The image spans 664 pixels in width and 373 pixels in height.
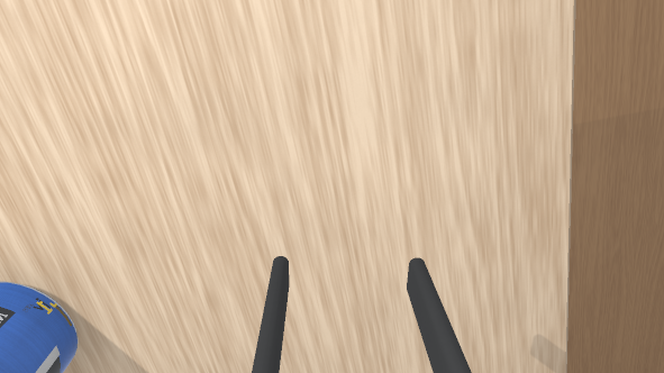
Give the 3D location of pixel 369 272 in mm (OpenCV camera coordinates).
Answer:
(22, 51, 254)

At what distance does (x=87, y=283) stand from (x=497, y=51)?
0.855 feet

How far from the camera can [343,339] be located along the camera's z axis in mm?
274

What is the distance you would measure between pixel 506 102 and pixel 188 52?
0.158 m

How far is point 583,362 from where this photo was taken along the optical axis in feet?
4.577

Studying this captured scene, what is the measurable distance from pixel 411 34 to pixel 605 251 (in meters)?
1.288

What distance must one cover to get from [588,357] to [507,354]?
4.522 feet

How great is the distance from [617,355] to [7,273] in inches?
64.99

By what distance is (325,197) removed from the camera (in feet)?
0.768

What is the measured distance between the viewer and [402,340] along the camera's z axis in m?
0.275

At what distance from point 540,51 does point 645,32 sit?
1047mm

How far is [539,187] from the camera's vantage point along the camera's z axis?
0.771 ft

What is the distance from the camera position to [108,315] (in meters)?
0.262

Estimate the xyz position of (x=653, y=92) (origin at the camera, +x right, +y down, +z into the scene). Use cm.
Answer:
(77.7, -22.8, 105.5)

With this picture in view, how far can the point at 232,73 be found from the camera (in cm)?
20.7

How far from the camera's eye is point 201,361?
0.278 meters

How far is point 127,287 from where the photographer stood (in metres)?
0.254

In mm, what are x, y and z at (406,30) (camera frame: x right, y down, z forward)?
(35, -73, 201)
